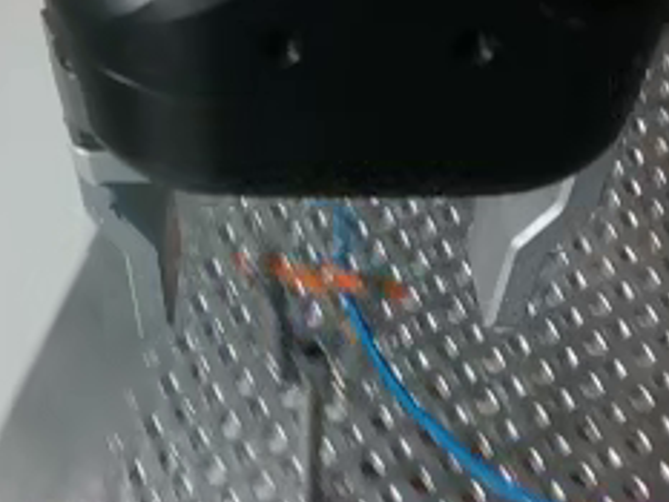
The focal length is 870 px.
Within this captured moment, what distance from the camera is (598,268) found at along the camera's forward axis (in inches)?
16.30

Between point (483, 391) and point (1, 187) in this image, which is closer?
point (483, 391)

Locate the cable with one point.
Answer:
(460,454)

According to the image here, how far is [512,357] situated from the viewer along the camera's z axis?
0.383m

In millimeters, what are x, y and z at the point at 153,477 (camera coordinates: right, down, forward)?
(-73, 92, 350)

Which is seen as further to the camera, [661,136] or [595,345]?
[661,136]

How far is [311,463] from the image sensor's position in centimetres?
35.5

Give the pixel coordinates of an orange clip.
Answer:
(320,279)

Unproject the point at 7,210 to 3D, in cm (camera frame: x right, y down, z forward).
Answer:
(-16.3, -2.0, 42.3)

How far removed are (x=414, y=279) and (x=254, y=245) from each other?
77 mm

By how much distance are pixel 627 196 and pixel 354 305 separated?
0.484ft

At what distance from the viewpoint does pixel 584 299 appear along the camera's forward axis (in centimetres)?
40.2

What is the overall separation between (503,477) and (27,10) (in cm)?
36.8

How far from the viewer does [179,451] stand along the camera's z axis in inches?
14.03

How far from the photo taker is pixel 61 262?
1.335 ft

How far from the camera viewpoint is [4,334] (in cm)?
38.4

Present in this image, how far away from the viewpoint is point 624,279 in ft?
1.341

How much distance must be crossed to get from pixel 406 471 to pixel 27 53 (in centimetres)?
31.2

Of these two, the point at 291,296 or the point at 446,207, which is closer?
the point at 291,296
